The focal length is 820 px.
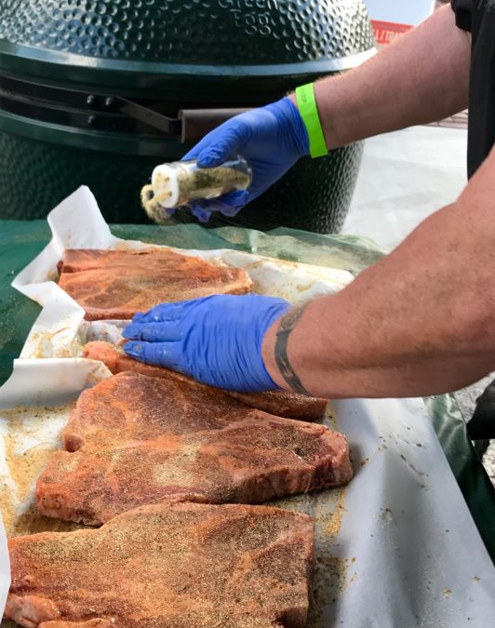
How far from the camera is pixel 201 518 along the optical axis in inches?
51.1

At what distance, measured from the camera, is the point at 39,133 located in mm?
2308

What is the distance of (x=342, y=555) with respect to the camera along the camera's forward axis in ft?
4.22

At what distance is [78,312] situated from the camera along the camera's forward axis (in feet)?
5.79

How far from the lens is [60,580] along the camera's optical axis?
1167 millimetres

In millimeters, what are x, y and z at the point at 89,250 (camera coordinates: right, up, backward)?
(-394, 158, -2043)

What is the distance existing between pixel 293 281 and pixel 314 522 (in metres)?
0.74

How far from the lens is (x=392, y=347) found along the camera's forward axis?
1043mm

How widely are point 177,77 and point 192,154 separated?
1.01 ft

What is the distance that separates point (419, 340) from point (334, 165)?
1620 millimetres

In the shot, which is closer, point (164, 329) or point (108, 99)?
point (164, 329)

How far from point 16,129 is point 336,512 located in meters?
1.53

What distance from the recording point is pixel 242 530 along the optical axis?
4.21ft

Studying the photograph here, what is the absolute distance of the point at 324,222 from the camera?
2.70m

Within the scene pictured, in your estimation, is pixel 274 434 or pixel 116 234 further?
pixel 116 234

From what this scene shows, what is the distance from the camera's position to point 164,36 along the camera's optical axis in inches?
84.6

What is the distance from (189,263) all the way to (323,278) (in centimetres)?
33

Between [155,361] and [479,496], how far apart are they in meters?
0.65

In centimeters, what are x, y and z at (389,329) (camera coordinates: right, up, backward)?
(18, -2, -104)

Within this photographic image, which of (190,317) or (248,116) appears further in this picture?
(248,116)

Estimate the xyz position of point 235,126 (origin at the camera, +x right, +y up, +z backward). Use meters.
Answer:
(-0.03, 0.46, -1.97)
